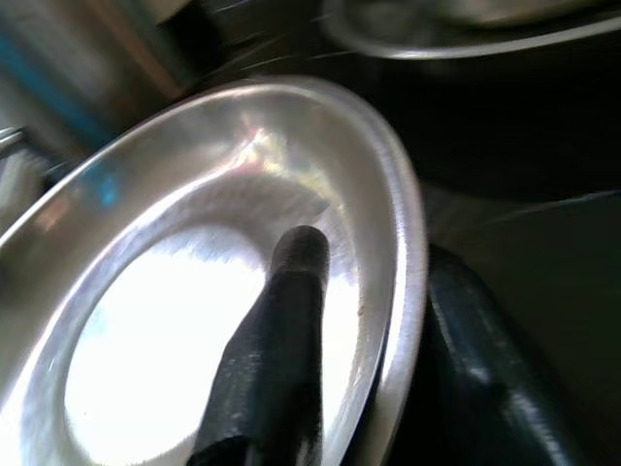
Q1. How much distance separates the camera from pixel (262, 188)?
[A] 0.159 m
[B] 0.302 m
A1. [A]

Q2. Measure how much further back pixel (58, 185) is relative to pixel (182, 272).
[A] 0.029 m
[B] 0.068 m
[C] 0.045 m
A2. [A]

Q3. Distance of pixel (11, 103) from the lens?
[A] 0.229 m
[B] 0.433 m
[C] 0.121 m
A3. [A]

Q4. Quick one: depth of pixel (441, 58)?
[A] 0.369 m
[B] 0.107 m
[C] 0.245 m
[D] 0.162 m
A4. [B]

